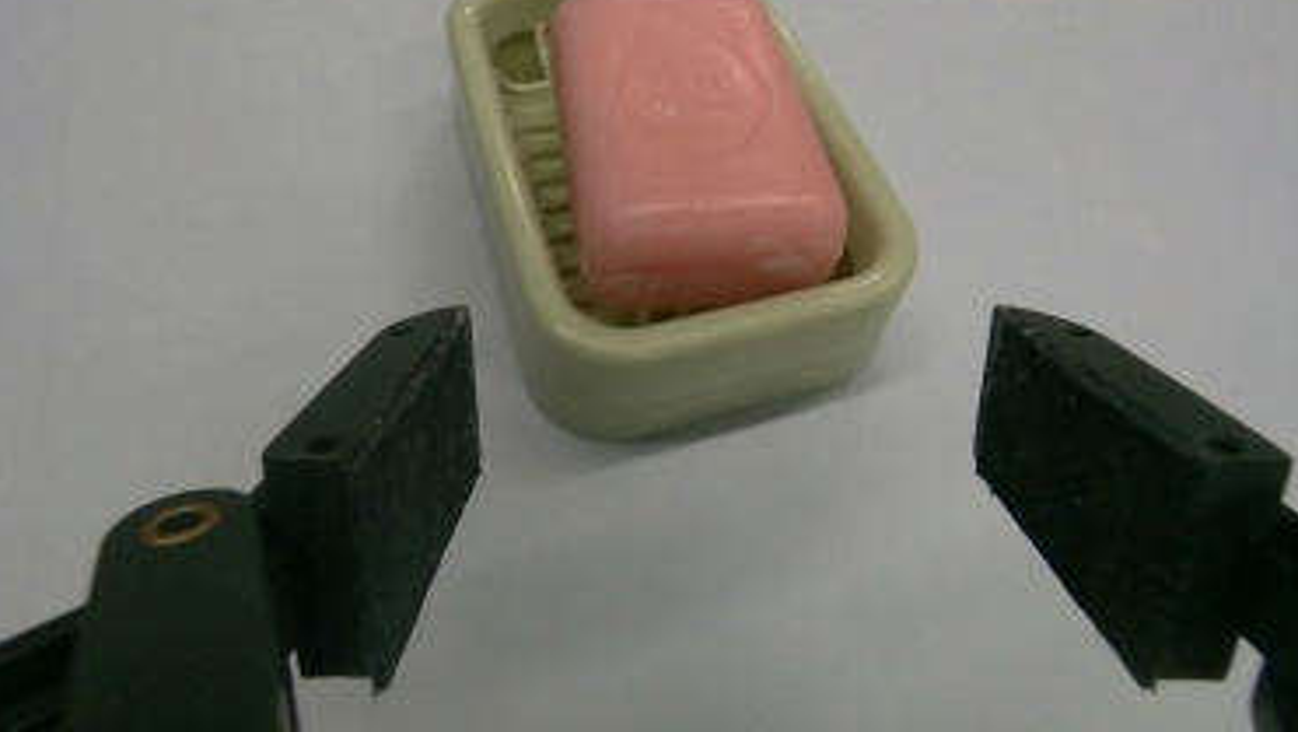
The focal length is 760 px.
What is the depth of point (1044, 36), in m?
0.258
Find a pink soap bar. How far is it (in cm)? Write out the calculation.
Location: (704, 197)
Endpoints: (569, 161), (812, 128)
Size in pixels = sqrt((812 - 569)^2 + (161 - 128)^2) = 245 px
Real size ≈ 5.1 cm
Depth = focal length * real size / size in pixels = 760 * 5.1 / 245 = 15.8 cm
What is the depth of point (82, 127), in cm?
20.2
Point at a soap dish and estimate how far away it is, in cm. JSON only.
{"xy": [638, 373], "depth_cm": 14.4}
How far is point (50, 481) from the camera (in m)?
0.150
